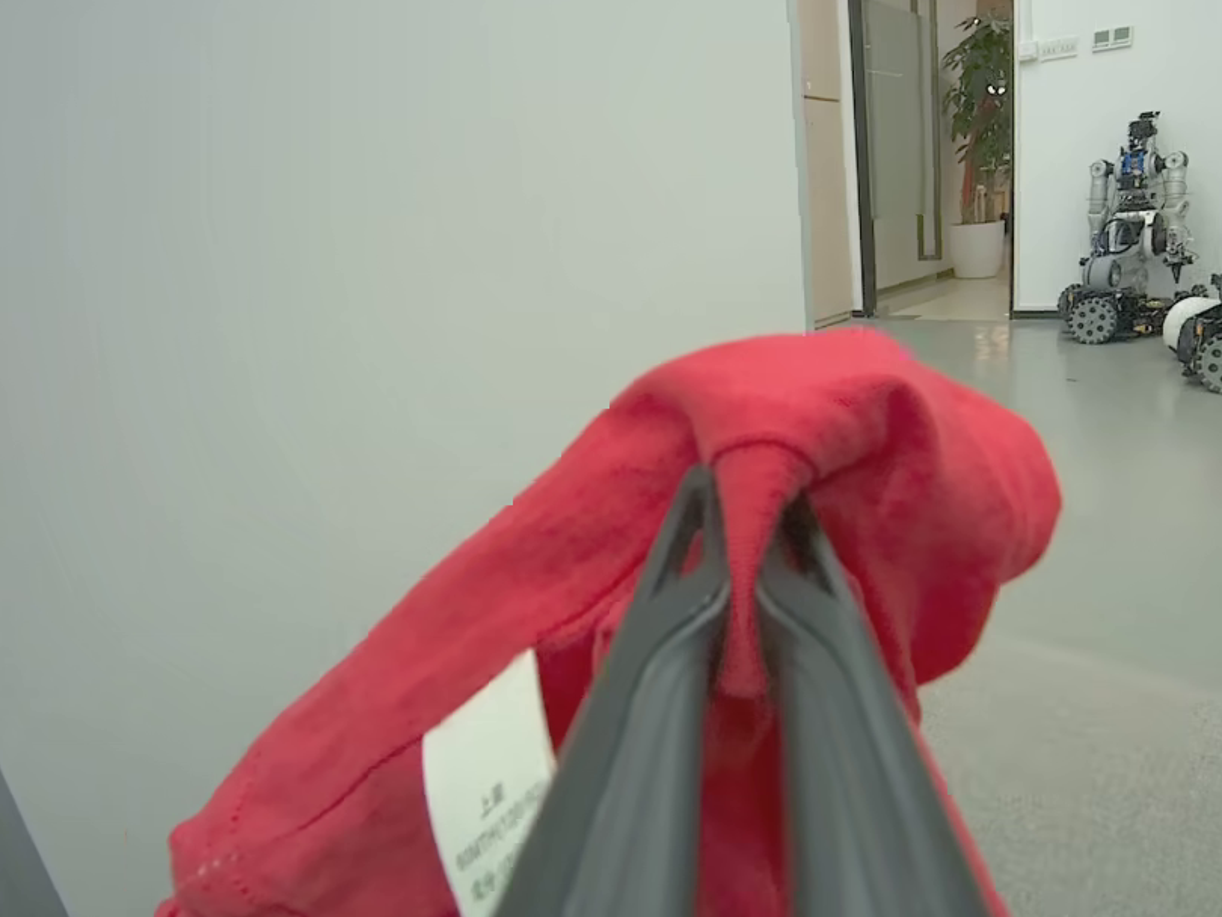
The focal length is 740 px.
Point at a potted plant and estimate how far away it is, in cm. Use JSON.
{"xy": [978, 64], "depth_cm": 426.6}
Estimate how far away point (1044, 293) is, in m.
3.951
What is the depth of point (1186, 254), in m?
3.372
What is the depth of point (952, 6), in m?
4.291
